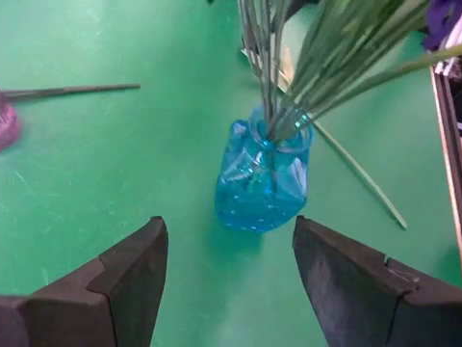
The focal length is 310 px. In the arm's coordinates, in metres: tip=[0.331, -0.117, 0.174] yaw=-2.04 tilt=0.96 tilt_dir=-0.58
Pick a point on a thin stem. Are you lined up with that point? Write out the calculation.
Thin stem: at (68, 92)
Where the gripper would land if it went straight down: (186, 321)
Gap right in the image: about -0.153 m
Gap up in the image: about 0.255 m
Image right, in the arm's axes = (cos(yaw), sin(yaw)) = (cos(-2.04), sin(-2.04)) = (-0.452, -0.892)
Image up, in the arm's axes = (-sin(yaw), cos(yaw)) = (0.892, -0.452)
Move = gap right * image right + gap up * image up = -0.153 * (-0.452, -0.892) + 0.255 * (0.892, -0.452) = (0.297, 0.021) m
New position = tip + move = (0.331, -0.117) + (0.297, 0.021) = (0.628, -0.096) m
Distance to move = sqrt(0.297^2 + 0.021^2) = 0.298 m
Lined up (within 0.02 m)? 0.298 >= 0.02, so no
